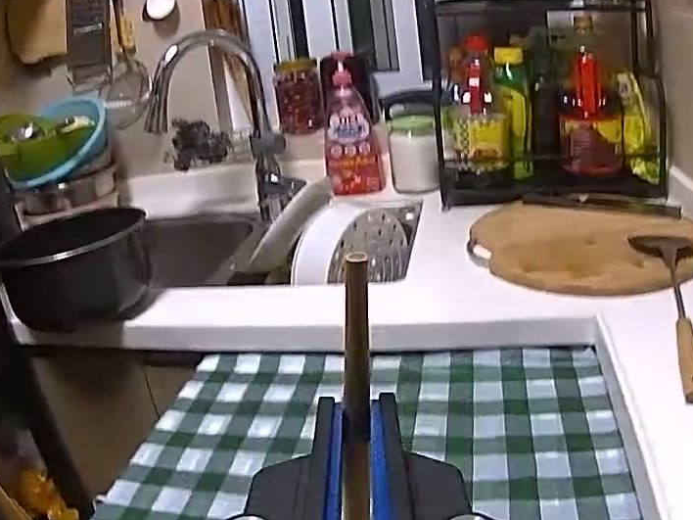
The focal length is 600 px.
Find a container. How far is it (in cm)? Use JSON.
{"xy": [297, 86], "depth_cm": 117.8}
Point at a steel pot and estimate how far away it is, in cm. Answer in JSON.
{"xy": [85, 267], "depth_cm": 68.9}
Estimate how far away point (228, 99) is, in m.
1.264
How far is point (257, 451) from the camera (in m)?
0.569
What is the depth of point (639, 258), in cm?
70.9
